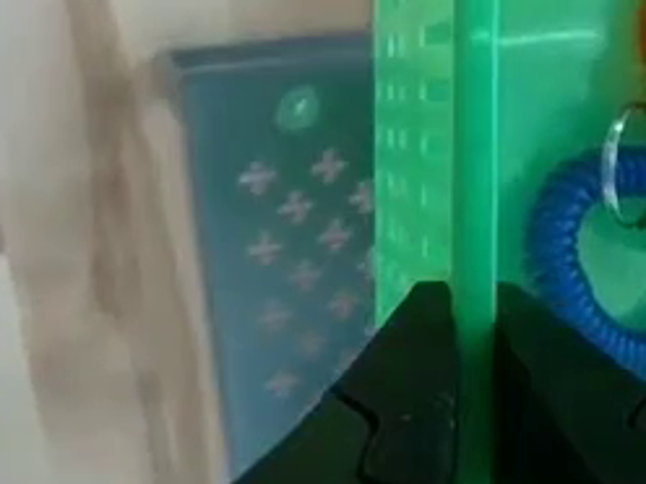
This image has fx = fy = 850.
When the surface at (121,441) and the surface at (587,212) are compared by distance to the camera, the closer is the surface at (587,212).
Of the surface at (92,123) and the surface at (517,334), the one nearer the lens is the surface at (517,334).
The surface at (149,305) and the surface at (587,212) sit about 19.6 cm from each other.
